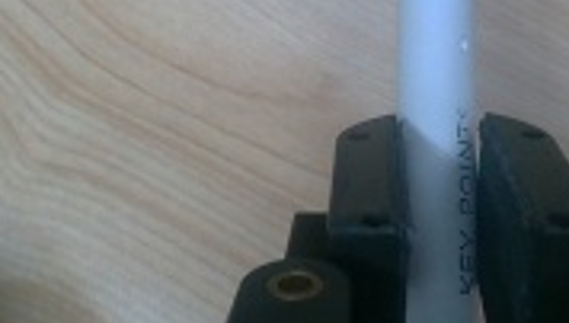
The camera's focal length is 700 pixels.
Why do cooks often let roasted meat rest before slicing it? Resting helps the meat hold on to more of its juices when it is cut.
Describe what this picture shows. A black gripper is closed around or positioned about a pale, rod-shaped object with dark lettering, above a surface with a wood grain pattern.
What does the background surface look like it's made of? Light wood or wood-look laminate
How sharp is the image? Somewhat blurry and low resolution
Is the separation between pixel [33, 135] and the camera under 3.9 inches? No
